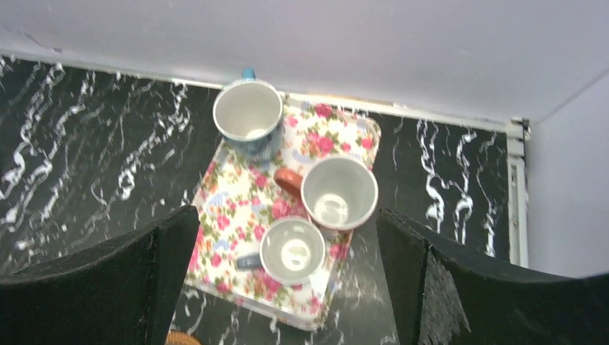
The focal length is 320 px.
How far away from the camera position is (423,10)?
354 millimetres

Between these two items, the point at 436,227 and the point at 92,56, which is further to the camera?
the point at 92,56

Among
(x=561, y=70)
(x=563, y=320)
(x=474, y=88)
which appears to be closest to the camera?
(x=563, y=320)

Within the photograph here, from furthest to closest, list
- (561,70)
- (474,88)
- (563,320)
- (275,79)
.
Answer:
(275,79) > (474,88) > (561,70) > (563,320)

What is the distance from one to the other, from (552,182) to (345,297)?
321mm

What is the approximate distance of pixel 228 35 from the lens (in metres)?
0.438

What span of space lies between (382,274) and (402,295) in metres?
0.317

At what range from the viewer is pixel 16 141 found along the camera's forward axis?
479 mm

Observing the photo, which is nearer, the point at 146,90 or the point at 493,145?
the point at 493,145

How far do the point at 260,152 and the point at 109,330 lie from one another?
326mm

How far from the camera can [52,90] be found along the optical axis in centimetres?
51.1

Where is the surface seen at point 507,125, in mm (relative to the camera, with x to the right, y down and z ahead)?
(318, -74, 500)

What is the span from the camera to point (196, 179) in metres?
0.457

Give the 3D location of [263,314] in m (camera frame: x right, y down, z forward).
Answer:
(-0.051, 0.176, 0.395)

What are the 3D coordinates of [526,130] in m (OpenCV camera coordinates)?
(0.346, -0.066, 0.498)

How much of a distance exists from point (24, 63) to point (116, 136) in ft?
0.755

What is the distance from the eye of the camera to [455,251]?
8.9cm

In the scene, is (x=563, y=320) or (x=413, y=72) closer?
(x=563, y=320)

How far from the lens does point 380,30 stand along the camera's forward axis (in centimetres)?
39.1

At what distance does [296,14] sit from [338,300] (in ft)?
1.165

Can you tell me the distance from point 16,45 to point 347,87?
55.9 centimetres

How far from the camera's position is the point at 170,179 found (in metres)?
0.457

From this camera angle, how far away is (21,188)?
45.3 centimetres
